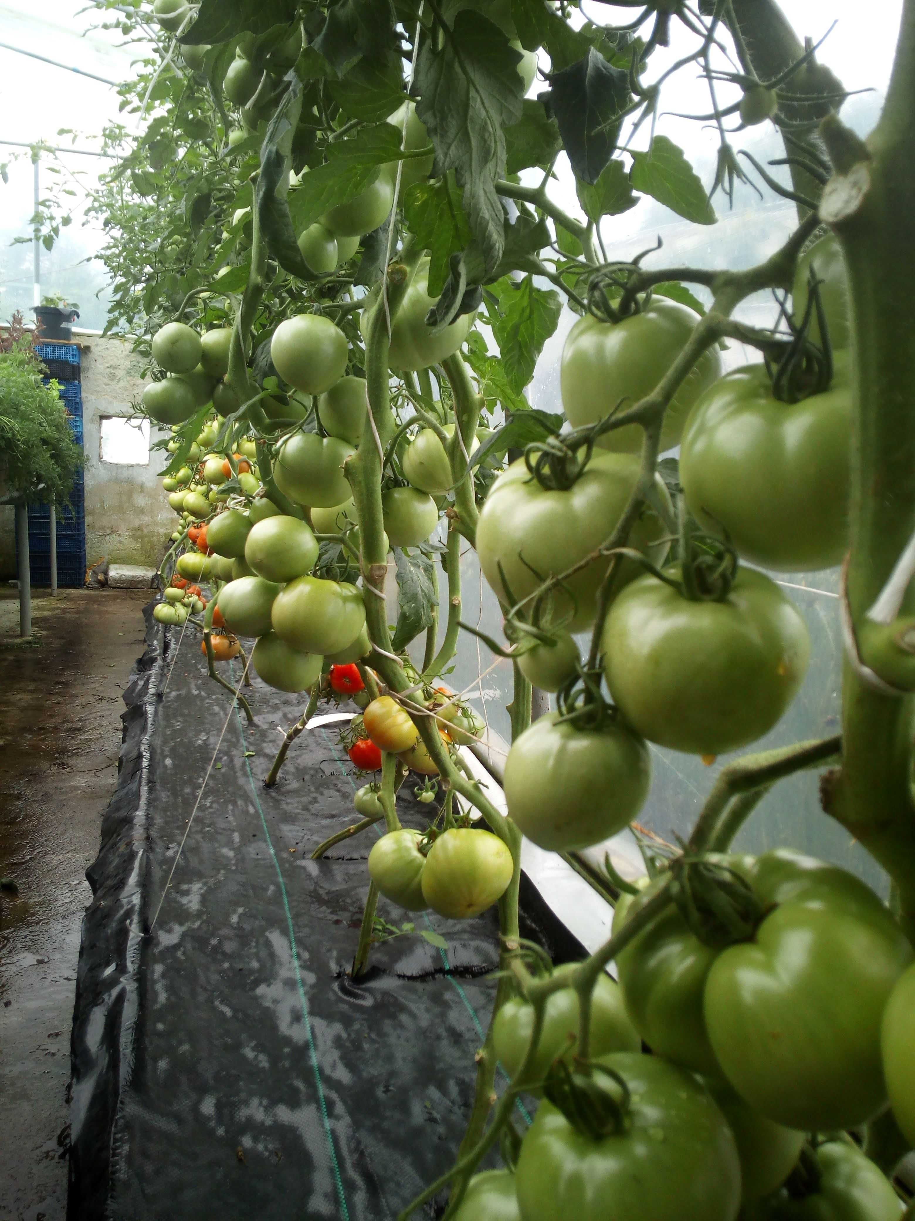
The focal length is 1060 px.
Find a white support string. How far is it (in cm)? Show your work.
Pixel: (198, 797)
Edge pixels: (151, 929), (249, 663)
Span in pixels = √((249 − 151)² + (929 − 663)²) = 283 px
Physical span ≈ 50.0 cm
Distance from the camera = focal length × physical span ÷ span in pixels = 1060 × 50.0 ÷ 283 = 187.3 cm
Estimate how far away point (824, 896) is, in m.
1.130
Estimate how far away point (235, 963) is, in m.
2.021
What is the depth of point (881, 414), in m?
1.107
